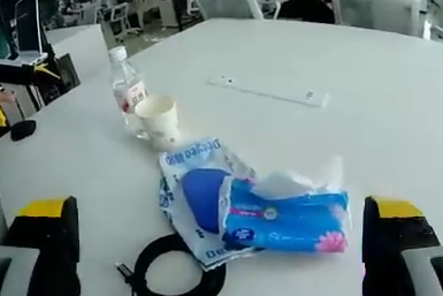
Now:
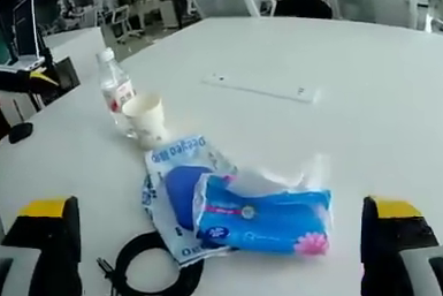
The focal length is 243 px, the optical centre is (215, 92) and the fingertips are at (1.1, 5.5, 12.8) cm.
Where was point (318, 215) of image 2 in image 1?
[335, 215]
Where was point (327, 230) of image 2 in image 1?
[344, 229]
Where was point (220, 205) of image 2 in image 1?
[243, 207]
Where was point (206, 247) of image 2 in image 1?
[231, 248]
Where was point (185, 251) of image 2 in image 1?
[210, 253]
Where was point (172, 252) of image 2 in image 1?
[195, 255]
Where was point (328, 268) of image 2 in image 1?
[340, 267]
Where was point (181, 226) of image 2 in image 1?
[202, 228]
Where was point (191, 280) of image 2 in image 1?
[214, 282]
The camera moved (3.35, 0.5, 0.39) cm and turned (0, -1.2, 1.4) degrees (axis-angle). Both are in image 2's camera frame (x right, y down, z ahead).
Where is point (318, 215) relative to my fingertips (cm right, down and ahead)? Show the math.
Match in image 1: (335, 215)
Lens distortion: too large to triangulate
Estimated depth ~ 20.2 cm
Right of the camera ~ 10.2 cm
Down from the camera ~ 12.1 cm
From the fingertips = (right, down, depth) - fingertips = (10.2, 12.1, 20.2) - (1.1, 5.5, 12.8) = (9.1, 6.6, 7.4) cm
Is that point where the fingertips would close? no
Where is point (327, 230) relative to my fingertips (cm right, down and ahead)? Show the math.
Match in image 1: (344, 229)
Lens distortion: too large to triangulate
Estimated depth ~ 19.3 cm
Right of the camera ~ 11.1 cm
Down from the camera ~ 13.7 cm
From the fingertips = (right, down, depth) - fingertips = (11.1, 13.7, 19.3) - (1.1, 5.5, 12.8) = (10.0, 8.2, 6.5) cm
Is that point where the fingertips would close? no
